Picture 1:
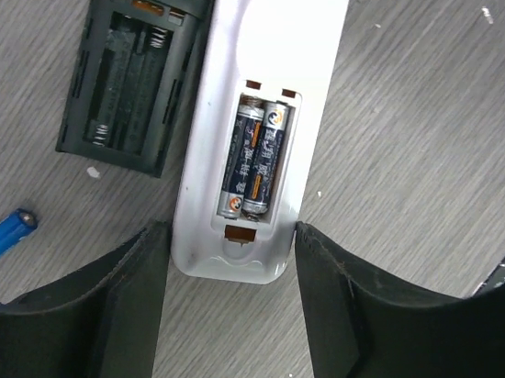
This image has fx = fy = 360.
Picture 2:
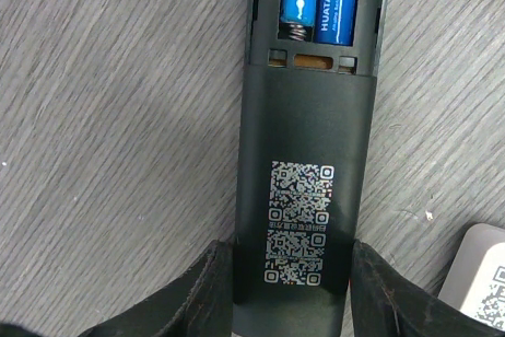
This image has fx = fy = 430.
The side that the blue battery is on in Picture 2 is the right.
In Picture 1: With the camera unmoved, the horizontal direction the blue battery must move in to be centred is right.
